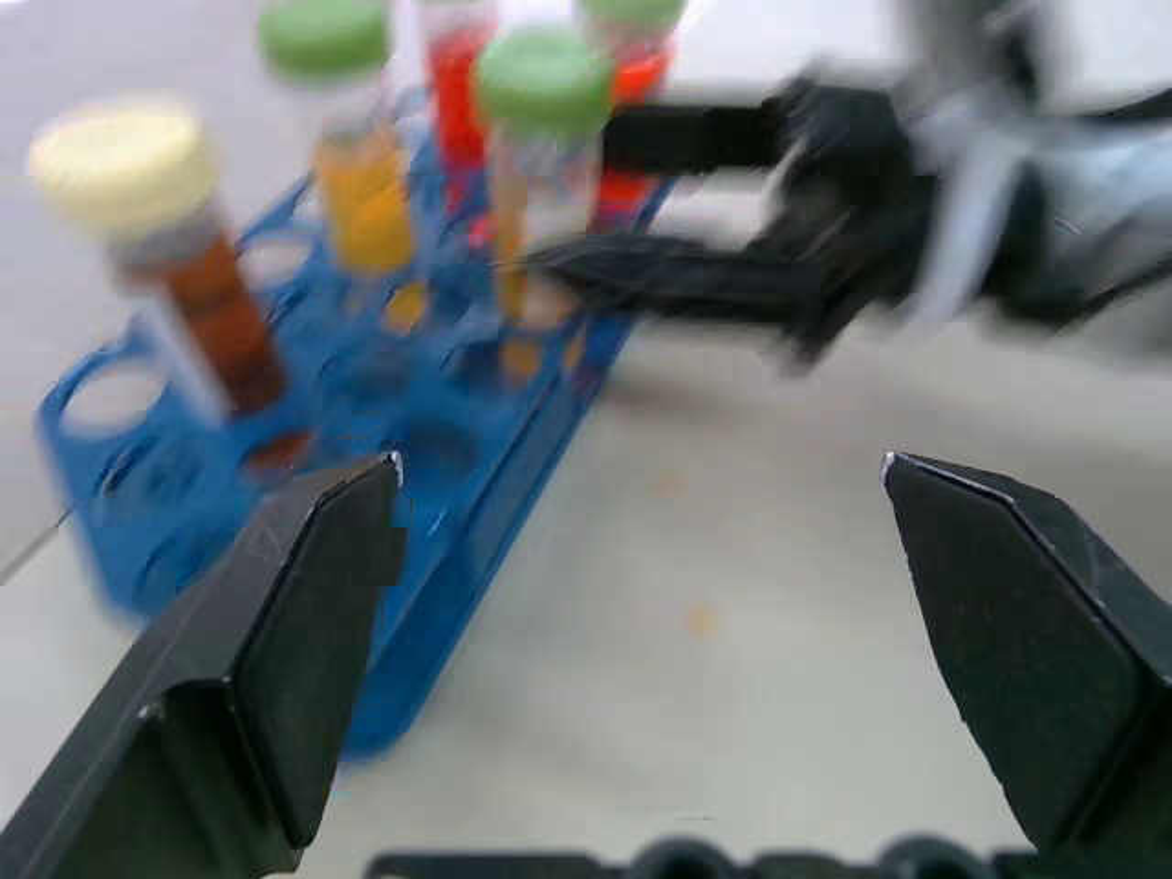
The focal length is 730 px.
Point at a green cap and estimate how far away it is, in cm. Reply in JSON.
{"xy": [542, 81], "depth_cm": 16.9}
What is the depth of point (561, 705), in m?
0.199
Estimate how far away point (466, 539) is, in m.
0.195
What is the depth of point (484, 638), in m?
0.214
